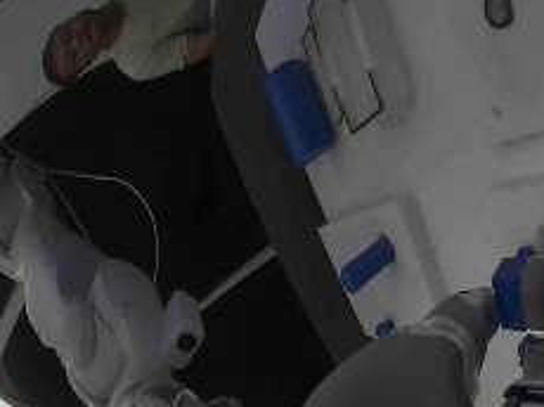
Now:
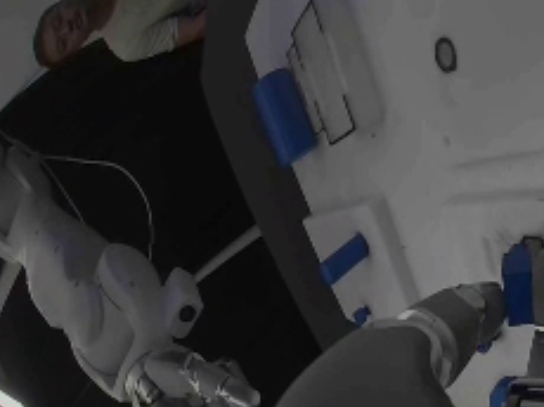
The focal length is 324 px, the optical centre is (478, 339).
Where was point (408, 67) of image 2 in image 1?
[446, 33]
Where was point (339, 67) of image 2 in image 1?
[363, 40]
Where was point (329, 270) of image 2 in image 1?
[348, 281]
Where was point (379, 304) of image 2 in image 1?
[405, 315]
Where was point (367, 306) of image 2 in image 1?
[390, 319]
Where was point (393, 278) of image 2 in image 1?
[423, 285]
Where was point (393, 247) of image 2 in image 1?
[423, 250]
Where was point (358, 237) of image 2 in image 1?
[382, 241]
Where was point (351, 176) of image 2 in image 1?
[373, 173]
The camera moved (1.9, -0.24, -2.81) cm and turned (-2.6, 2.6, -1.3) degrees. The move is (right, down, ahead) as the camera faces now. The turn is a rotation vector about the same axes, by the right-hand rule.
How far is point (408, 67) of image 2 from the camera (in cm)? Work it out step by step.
Match in image 1: (446, 33)
Lens distortion: too large to triangulate
Estimated depth: about 13.9 cm
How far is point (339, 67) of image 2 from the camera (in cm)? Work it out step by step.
Match in image 1: (363, 40)
Lens distortion: too large to triangulate
Estimated depth: about 14.7 cm
